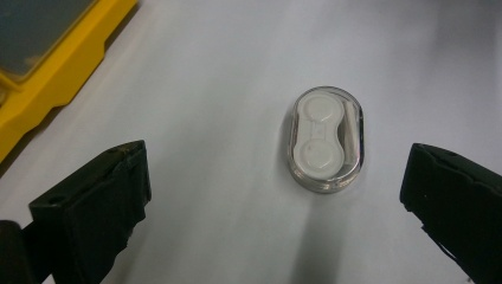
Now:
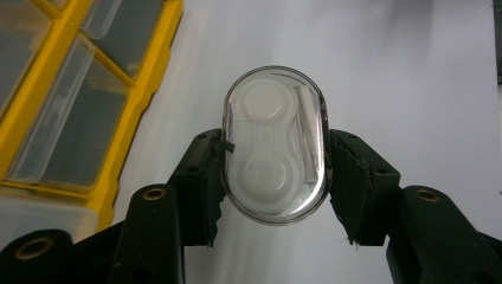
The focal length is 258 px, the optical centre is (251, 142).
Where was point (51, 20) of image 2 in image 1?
out of view
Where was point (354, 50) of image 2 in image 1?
[379, 84]
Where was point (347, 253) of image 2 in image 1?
out of view
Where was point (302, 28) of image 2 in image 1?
[303, 44]
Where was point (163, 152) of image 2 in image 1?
hidden
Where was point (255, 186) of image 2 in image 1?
moved
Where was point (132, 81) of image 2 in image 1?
[13, 82]
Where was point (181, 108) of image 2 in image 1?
[95, 136]
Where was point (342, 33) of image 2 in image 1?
[362, 58]
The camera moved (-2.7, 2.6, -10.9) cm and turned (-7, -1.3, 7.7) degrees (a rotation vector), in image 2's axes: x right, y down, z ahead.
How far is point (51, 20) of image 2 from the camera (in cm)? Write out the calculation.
Match in image 1: out of view, so can't triangulate
Depth ≈ 18.3 cm
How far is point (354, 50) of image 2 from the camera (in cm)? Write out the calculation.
Match in image 1: (379, 84)
Lens distortion: small
With the camera's turn undone = (379, 84) rotated by (7, 1.3, -7.7) degrees = (380, 31)
Parallax in x = 380 − 354 = 26 px
Pixels from centre = 380 − 251 = 129 px
Depth = (focal length × move right − pixels from centre × move ahead) ÷ parallax = (258 × (-2.7) − 129 × (-10.9)) ÷ 26 = (-696.6 − (-1406.1)) ÷ 26 = 709.5 ÷ 26 = 27.3 cm
